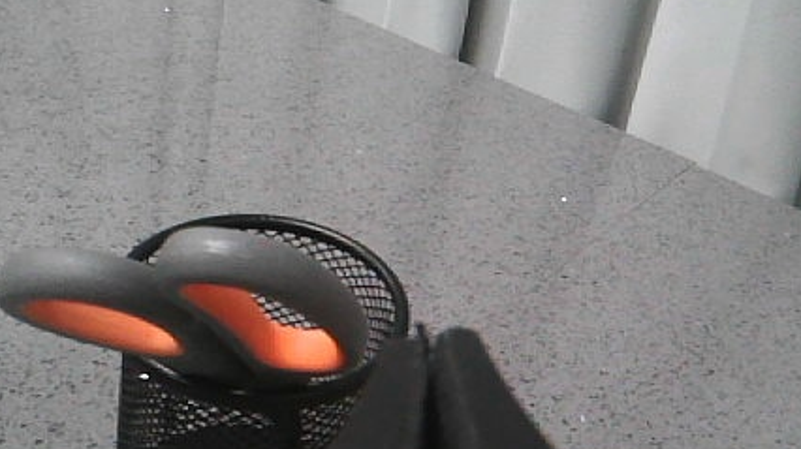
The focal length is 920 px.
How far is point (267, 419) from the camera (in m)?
0.25
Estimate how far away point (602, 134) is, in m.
0.68
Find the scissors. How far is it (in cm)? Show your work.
Pixel: (188, 309)
Opposite edges: (12, 256), (366, 337)
Span in pixels = sqrt((366 - 12)^2 + (337 - 256)^2) = 363 px
True span: about 7.7 cm
Distance = focal length * true span / span in pixels = 920 * 7.7 / 363 = 19.5 cm
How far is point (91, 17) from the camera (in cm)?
69.1
